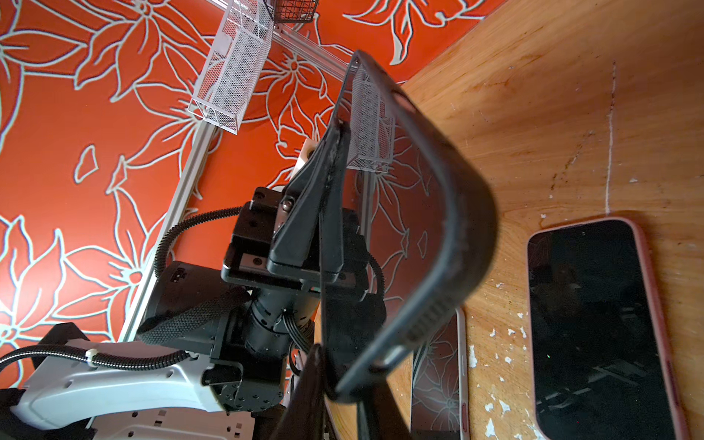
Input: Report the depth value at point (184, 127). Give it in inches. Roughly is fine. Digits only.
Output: 24
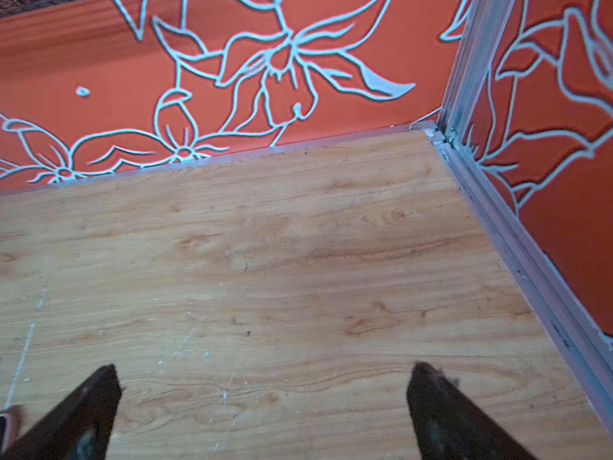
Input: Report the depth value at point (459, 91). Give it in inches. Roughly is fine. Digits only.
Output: 19
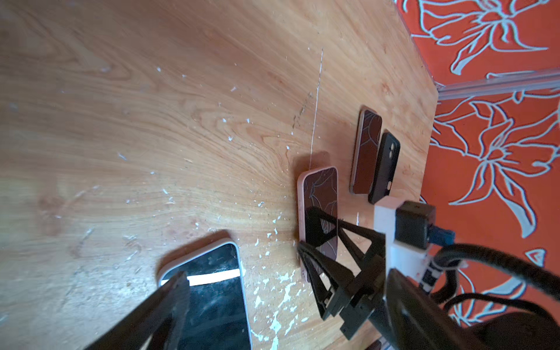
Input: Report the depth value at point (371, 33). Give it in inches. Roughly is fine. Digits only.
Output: 14
